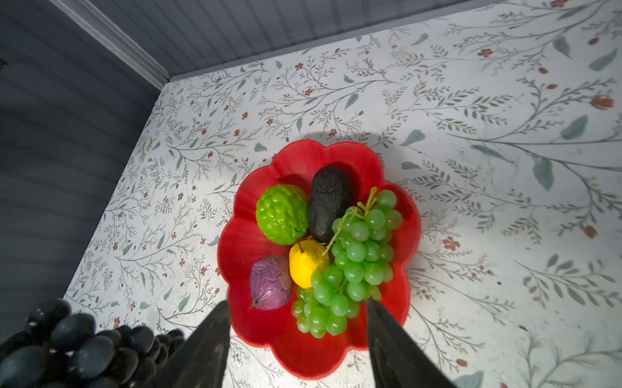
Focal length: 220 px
With respect to the fingers, the green bumpy fruit located at 282,204 is located on the left.
With respect to the fingers, the red bowl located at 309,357 is located on the right.
With respect to the fingers, the avocado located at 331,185 is located on the right.
With respect to the fingers, the yellow fruit located at 307,260 is located on the right.
For the fingertips to be even with the red bowl, the arm must advance six centimetres.
